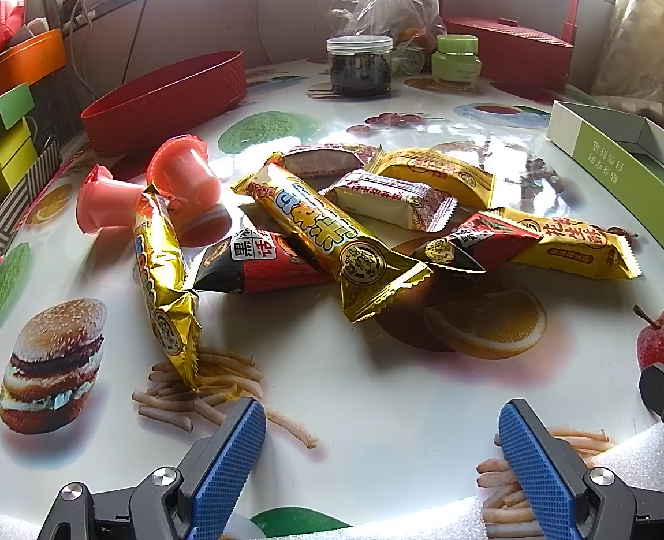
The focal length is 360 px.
Please estimate how far the point at 614,265 lies from the point at 514,524. (in centimeters)
13.1

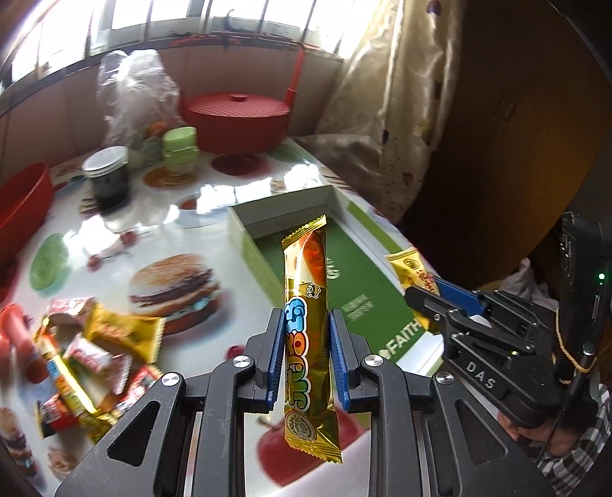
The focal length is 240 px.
Please estimate how far the point at 209,68 lies from the point at 308,389. (in centimeters)
60.5

